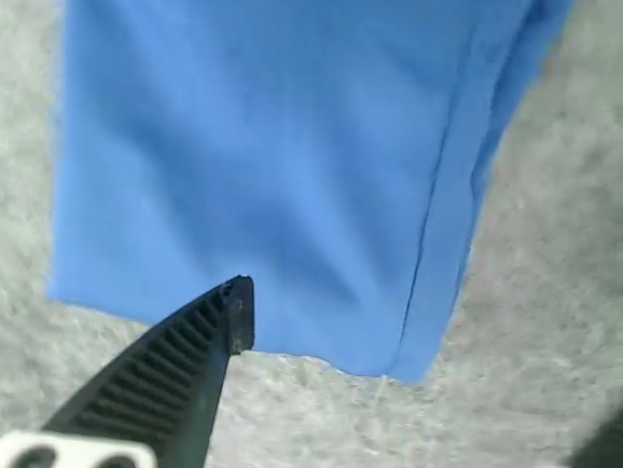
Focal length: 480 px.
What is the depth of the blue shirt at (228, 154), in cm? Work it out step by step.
Actual size ≈ 16.5 cm
Edges: (58, 145), (487, 168)
Apparent size = √((487 - 58)² + (168 - 145)²) = 430 px
Depth = focal length · actual size / apparent size = 480 · 16.5 / 430 = 18.4 cm
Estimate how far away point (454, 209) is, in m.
0.190
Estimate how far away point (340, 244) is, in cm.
19.8
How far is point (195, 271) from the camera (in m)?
0.206
